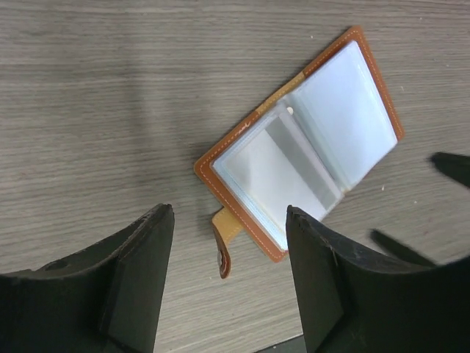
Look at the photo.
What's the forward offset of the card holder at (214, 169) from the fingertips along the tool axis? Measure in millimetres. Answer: Still 48 mm.
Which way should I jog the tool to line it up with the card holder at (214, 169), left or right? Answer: Should be left.
